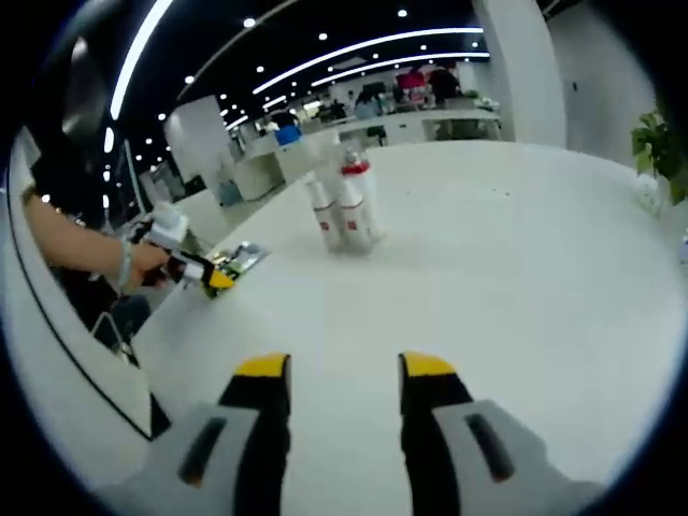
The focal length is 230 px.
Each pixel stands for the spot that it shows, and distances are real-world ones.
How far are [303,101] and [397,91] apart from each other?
8.471ft

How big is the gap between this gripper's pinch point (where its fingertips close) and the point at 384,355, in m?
0.095

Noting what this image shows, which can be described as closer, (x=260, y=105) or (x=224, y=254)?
(x=224, y=254)

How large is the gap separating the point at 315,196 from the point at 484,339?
0.935 ft

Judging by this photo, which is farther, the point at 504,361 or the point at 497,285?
the point at 497,285

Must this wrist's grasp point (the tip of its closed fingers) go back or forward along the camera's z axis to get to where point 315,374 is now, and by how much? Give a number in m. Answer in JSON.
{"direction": "forward", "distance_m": 0.081}

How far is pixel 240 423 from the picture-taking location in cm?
5.0

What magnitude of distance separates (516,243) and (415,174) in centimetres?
36.9

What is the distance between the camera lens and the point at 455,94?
111.19 inches

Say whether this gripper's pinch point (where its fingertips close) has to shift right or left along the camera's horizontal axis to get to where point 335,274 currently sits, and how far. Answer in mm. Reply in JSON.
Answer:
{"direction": "left", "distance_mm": 25}

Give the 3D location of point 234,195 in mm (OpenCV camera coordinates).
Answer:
(-2072, -1134, 3777)

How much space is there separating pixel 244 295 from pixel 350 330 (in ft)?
0.679

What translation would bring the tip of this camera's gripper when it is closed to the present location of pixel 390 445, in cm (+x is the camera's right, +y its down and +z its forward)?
(2.6, 10.0, 0.5)

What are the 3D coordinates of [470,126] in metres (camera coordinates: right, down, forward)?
(1.755, -1.813, 2.425)

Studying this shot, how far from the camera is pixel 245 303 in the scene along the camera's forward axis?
0.332 metres

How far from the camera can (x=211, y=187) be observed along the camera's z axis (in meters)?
3.756

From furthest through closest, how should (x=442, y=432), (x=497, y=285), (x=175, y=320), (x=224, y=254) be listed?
(x=224, y=254) → (x=175, y=320) → (x=497, y=285) → (x=442, y=432)

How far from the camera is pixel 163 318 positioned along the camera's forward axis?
0.357 meters

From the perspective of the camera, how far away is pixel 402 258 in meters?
0.315

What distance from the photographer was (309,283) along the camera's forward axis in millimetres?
330

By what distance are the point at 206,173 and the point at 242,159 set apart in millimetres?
1080

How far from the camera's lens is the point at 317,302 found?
29.3 cm

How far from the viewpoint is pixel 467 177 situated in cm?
47.5

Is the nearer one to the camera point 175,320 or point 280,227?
point 175,320

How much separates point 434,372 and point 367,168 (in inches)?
11.06

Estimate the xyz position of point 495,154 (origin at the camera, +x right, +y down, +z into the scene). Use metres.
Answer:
(0.510, -0.345, 0.586)

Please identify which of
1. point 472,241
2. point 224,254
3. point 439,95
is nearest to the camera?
point 472,241
